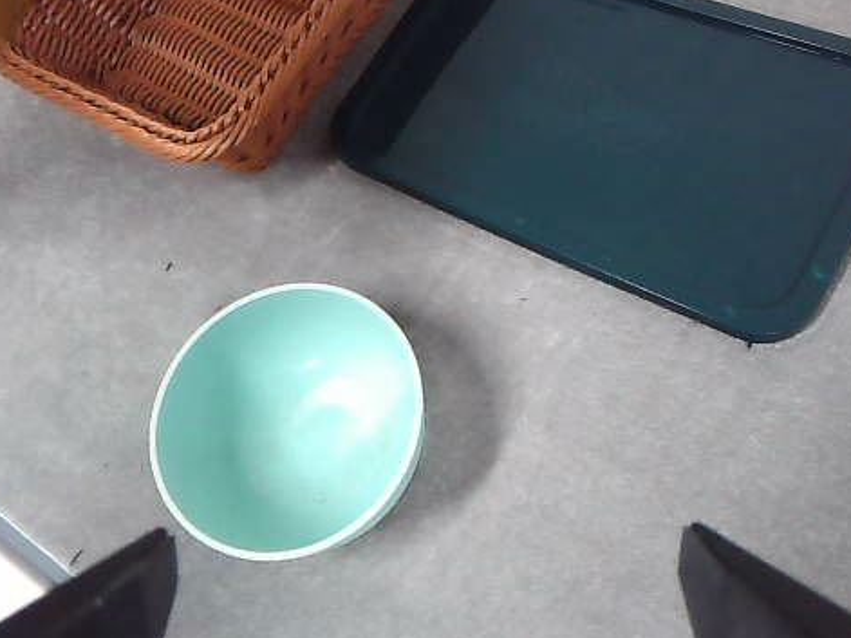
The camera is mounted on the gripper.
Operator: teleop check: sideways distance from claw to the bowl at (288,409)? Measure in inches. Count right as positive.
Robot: -2.7
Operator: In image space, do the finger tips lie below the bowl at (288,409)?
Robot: yes
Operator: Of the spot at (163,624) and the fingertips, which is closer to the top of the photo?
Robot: the fingertips
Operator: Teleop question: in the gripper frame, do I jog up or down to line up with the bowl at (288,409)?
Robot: down
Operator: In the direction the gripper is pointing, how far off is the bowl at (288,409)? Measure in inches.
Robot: 10.2
